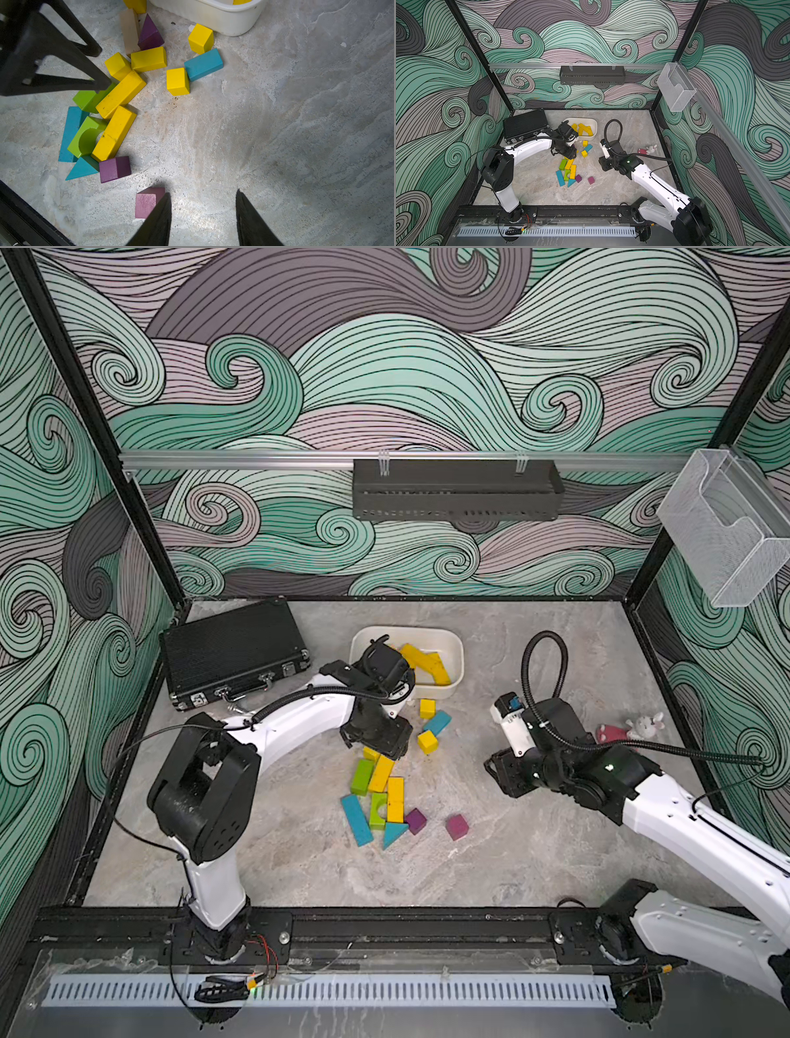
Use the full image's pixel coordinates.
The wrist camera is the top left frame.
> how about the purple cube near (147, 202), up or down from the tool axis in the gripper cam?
down
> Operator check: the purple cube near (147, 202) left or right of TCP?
left
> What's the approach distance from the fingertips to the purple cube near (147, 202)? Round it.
6 cm
